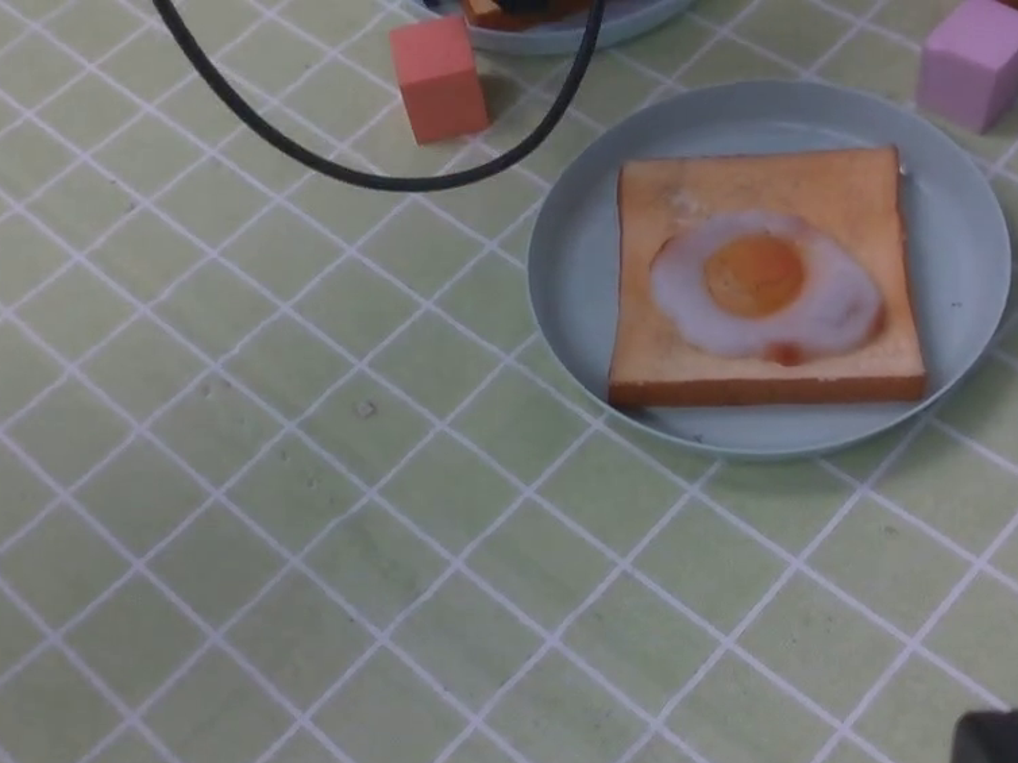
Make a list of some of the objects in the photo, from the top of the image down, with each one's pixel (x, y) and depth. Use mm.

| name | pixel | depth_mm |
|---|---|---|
| orange block | [435, 66] | 533 |
| toast slice | [852, 195] | 490 |
| gray plate | [959, 251] | 489 |
| fried egg | [774, 286] | 467 |

